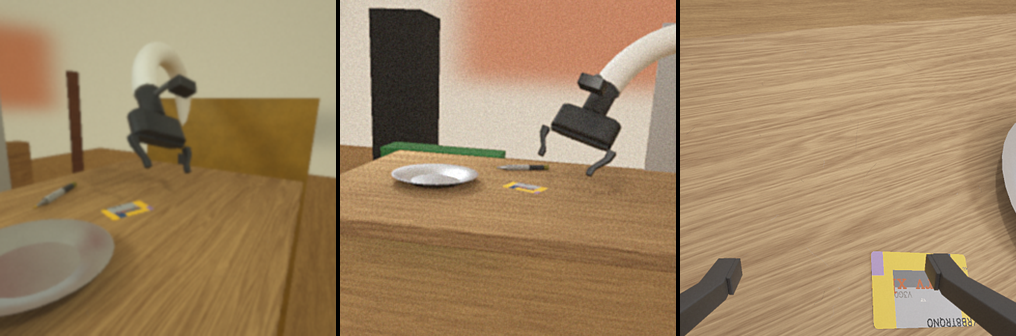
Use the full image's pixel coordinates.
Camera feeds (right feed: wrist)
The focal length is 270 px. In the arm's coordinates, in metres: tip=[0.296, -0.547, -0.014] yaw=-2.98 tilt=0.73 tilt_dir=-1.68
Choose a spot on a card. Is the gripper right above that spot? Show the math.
Card: pixel (910, 293)
Spot straight below the gripper: (812, 269)
Gap right in the image ≈ 0.078 m
Gap up in the image ≈ -0.019 m
Image right, in the arm's axes = (cos(yaw), sin(yaw)) = (cos(-2.98), sin(-2.98)) = (-0.987, -0.161)
Image up, in the arm's axes = (-sin(yaw), cos(yaw)) = (0.161, -0.987)
Move = gap right * image right + gap up * image up = 0.078 * (-0.987, -0.161) + (-0.019) * (0.161, -0.987) = (-0.080, 0.006) m
Target = tip + move = (0.296, -0.547) + (-0.080, 0.006) = (0.216, -0.541) m
Distance to move = sqrt((-0.080)^2 + 0.006^2) = 0.080 m
Lined up (within 0.02 m)? 0.080 >= 0.02, so no
